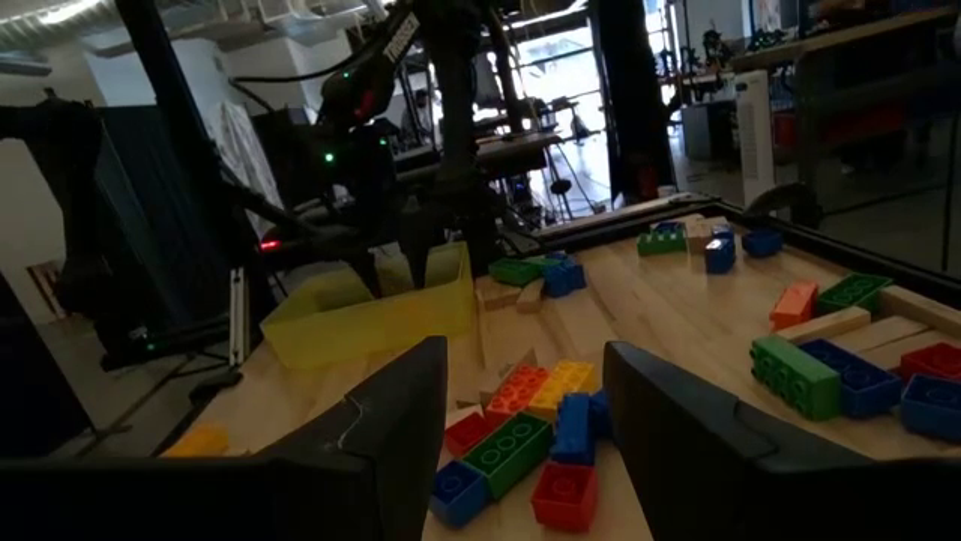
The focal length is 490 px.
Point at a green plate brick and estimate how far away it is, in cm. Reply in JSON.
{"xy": [508, 453], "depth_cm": 33.5}
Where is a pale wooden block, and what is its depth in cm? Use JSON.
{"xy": [835, 323], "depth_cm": 37.6}
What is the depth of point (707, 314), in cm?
48.3
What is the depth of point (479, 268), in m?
0.768
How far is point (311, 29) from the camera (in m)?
4.541
